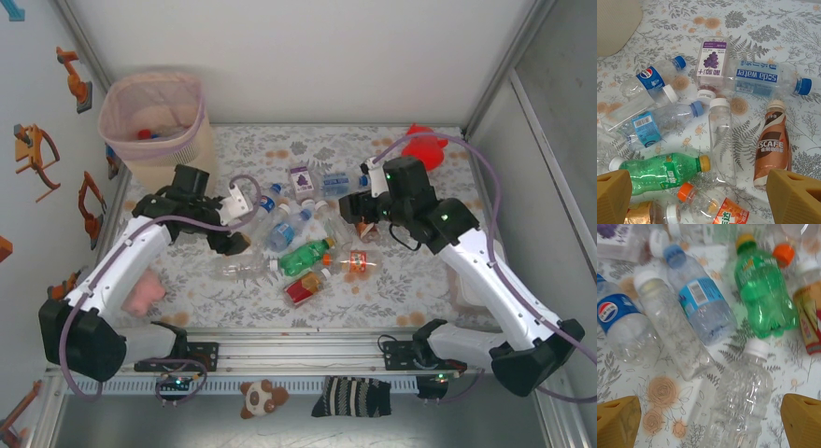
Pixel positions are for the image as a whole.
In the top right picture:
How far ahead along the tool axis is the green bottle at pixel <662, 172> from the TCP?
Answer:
around 16.4 centimeters
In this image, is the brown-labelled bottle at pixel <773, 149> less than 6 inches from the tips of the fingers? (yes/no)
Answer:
no
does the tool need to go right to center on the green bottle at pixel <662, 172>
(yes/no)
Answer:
no
